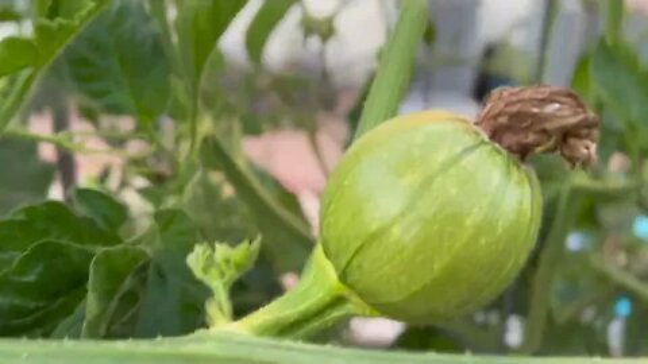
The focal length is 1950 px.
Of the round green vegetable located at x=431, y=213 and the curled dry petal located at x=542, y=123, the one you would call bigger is the round green vegetable.
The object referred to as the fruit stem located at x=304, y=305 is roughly 3 centimeters long.
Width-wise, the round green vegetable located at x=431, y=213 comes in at 5 centimeters.
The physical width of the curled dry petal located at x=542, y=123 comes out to 2 centimeters.
